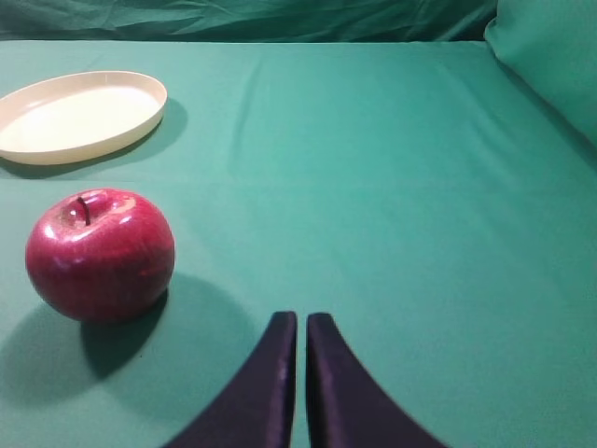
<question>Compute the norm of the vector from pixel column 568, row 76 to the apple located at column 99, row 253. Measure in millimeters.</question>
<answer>around 456 mm</answer>
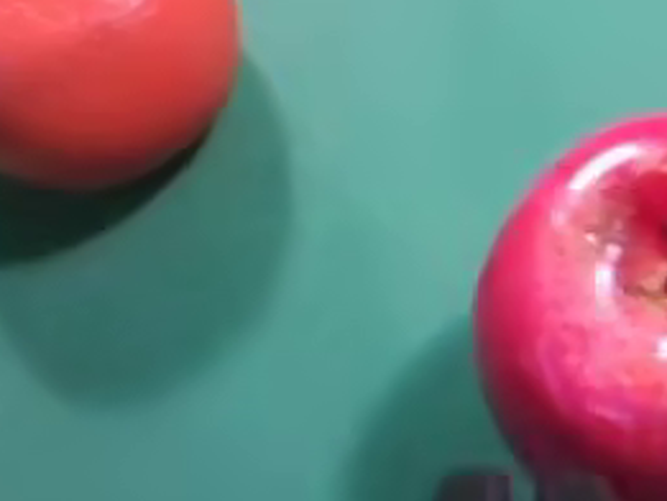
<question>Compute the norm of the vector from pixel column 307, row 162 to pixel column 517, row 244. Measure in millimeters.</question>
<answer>around 103 mm</answer>
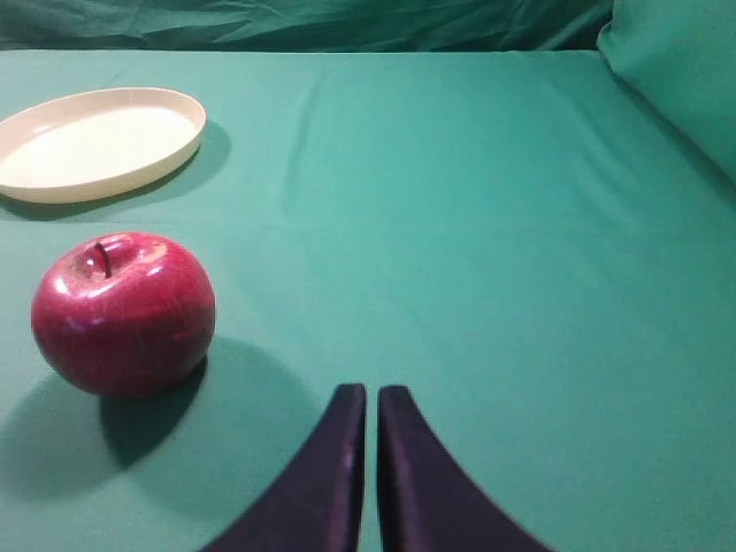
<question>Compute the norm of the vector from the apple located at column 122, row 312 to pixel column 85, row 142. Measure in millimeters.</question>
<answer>around 331 mm</answer>
